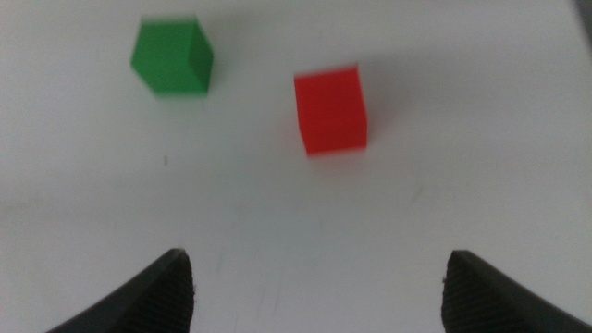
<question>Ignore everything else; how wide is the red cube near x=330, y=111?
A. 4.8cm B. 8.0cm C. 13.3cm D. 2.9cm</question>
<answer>A</answer>
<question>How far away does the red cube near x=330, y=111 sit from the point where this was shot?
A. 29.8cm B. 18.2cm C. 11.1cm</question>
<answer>A</answer>
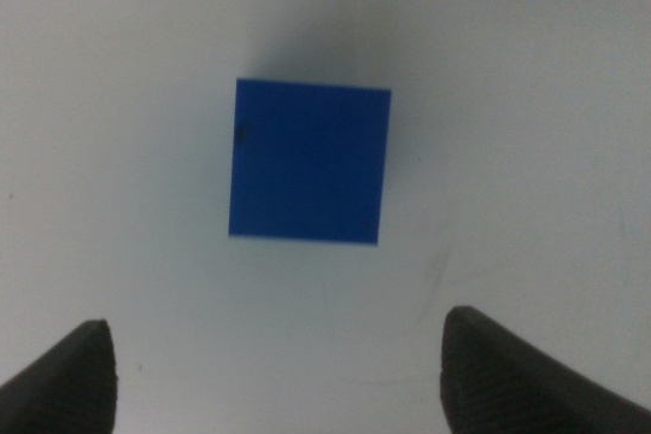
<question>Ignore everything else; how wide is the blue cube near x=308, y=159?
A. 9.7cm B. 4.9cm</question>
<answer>B</answer>
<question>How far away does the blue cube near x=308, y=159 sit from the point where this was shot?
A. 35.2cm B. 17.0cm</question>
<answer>B</answer>
